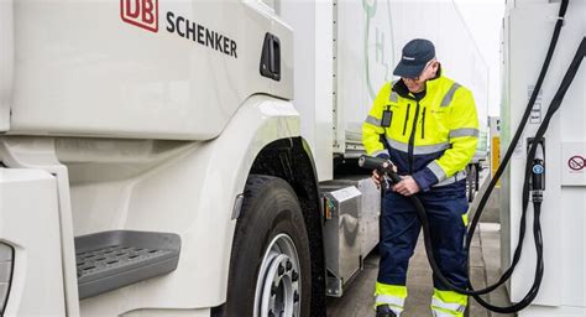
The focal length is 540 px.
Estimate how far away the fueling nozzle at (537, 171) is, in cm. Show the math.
Opposite edges: (538, 142), (538, 202)
True span ≈ 32.0 cm
Span in the image = 202 - 142 = 60 px
Distance from the camera = focal length * true span / span in the image = 540 * 32.0 / 60 = 288.0 cm
